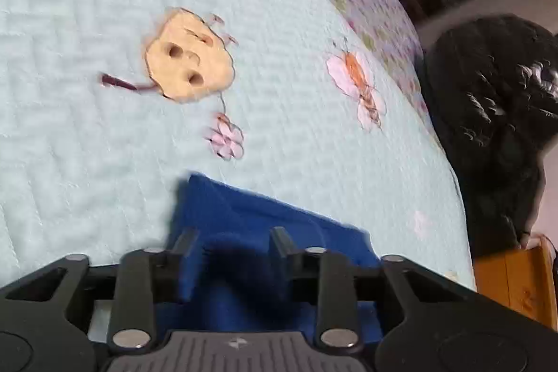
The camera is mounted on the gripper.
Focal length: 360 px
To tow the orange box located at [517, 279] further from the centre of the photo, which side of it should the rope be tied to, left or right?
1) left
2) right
2
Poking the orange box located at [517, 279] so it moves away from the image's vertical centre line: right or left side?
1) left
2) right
1
